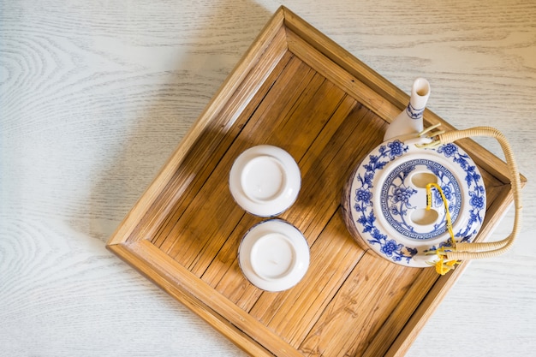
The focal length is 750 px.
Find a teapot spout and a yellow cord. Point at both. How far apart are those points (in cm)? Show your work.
Teapot spout: at (411, 112), depth: about 71.8 cm
Yellow cord: at (441, 251), depth: about 71.1 cm
Offset across the image: about 13.5 cm
Depth offset = 71.8 - 71.1 = 0.7 cm
Straight-line distance = sqrt(offset across the image^2 + depth offset^2) = sqrt(13.5^2 + 0.7^2) = 13.5 cm
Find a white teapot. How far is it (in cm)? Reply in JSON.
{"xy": [423, 194], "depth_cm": 69.6}
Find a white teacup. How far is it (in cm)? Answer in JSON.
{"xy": [265, 181], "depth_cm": 77.6}
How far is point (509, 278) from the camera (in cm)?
88.7
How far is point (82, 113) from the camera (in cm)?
90.5
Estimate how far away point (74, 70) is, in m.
0.908
